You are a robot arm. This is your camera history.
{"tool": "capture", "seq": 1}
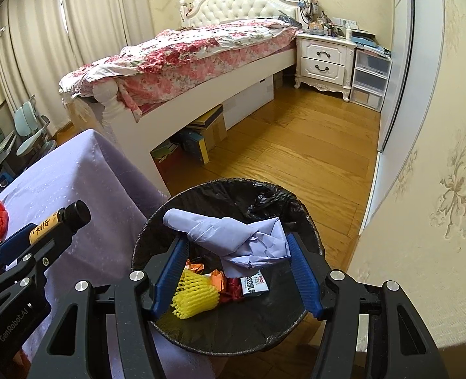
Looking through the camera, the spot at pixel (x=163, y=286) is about 7.3 cm away.
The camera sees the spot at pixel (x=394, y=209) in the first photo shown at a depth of 33.5 cm.
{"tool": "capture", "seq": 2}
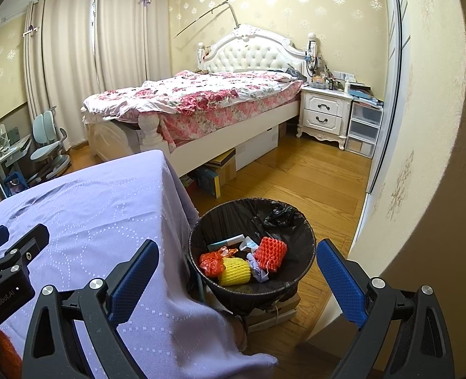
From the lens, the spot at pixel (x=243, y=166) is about 152.1 cm away.
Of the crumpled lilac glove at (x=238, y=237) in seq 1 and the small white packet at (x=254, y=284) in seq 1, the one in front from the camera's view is the crumpled lilac glove.
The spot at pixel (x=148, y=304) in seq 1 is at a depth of 6.2 cm.
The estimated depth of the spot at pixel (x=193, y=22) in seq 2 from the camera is 238.2 cm.
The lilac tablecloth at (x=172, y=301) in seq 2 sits 18.8 cm from the camera.
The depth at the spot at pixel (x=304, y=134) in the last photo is 206.2 cm.
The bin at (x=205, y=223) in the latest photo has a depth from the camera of 46.4 cm.
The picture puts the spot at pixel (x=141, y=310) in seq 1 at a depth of 5.9 cm.
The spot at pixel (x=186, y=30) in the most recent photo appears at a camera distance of 258.1 cm.
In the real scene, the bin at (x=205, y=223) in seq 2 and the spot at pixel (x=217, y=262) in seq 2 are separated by 11.2 cm, point to point.
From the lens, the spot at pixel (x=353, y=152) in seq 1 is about 101.1 cm away.
